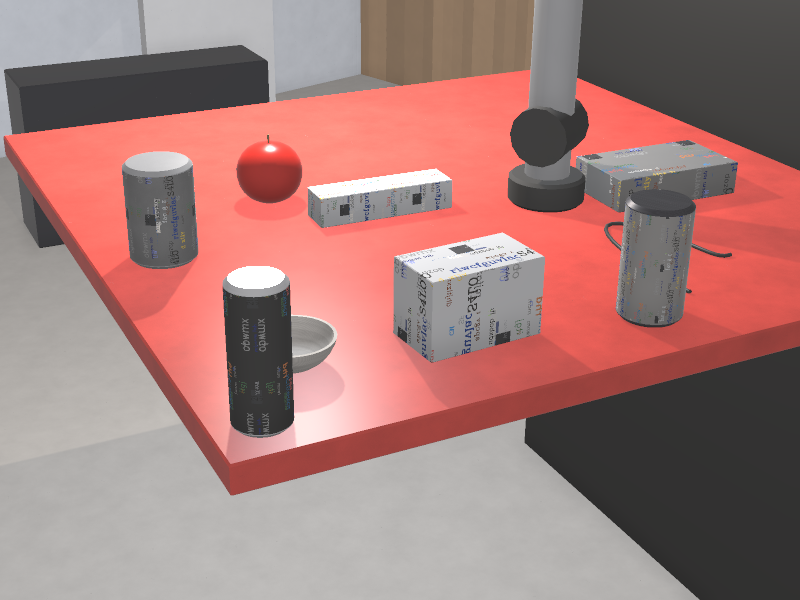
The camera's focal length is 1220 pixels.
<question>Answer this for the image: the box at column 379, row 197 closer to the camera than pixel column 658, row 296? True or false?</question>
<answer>false</answer>
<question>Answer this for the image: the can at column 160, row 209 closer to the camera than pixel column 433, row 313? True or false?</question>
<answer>false</answer>
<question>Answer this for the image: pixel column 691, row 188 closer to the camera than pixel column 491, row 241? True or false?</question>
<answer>false</answer>
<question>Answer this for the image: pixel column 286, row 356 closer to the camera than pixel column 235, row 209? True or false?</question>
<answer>true</answer>
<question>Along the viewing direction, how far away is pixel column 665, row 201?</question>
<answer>45.6 inches</answer>
